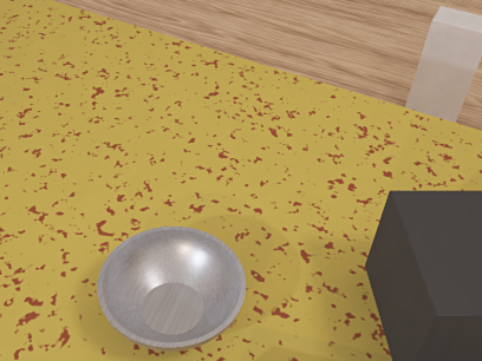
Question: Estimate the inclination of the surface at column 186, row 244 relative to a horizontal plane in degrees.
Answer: 58

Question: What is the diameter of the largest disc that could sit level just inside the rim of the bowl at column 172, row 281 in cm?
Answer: 10.9

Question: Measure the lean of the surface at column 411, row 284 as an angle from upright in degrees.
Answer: 0

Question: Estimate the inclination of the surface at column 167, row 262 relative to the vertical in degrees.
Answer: 48

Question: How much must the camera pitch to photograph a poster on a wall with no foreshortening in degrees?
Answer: 43

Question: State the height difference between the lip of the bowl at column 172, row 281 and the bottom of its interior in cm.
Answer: 3.5

